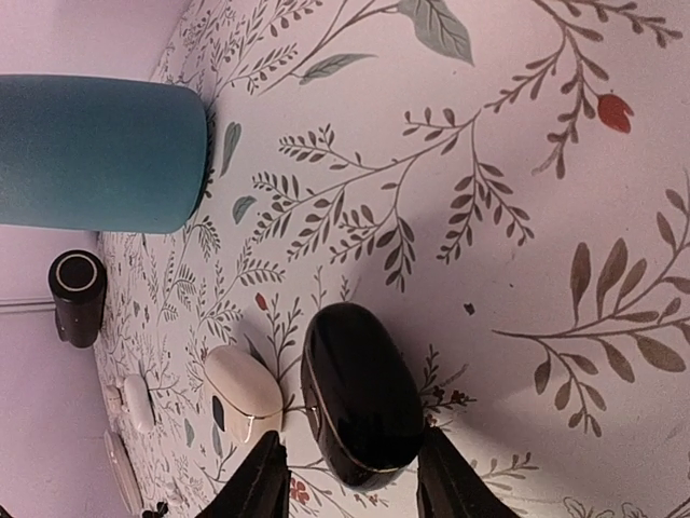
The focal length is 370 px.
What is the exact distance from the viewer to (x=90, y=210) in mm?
168

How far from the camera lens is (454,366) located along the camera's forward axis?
0.099m

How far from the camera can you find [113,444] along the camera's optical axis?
1.776ft

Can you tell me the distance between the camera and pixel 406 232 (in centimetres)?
11.0

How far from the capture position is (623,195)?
6.7 centimetres

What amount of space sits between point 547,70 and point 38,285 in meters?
0.970

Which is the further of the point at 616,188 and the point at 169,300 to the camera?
the point at 169,300

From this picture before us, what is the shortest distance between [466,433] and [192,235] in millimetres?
198

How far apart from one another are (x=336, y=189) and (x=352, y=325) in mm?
54

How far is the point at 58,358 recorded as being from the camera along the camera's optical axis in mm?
711

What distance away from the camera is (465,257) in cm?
9.7

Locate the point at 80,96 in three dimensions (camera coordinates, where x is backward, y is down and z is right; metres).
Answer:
(-0.143, -0.083, -0.137)

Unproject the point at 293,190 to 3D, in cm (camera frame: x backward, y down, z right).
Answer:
(-14.8, -2.7, -2.2)

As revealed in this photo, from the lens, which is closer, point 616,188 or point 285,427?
point 616,188

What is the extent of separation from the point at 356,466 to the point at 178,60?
322 millimetres

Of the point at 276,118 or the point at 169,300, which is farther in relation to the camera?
the point at 169,300

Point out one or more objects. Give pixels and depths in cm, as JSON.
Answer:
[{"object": "white case", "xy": [243, 394], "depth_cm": 14.4}, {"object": "glossy black charging case", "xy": [361, 394], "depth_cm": 8.3}]

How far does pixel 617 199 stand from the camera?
0.222 ft
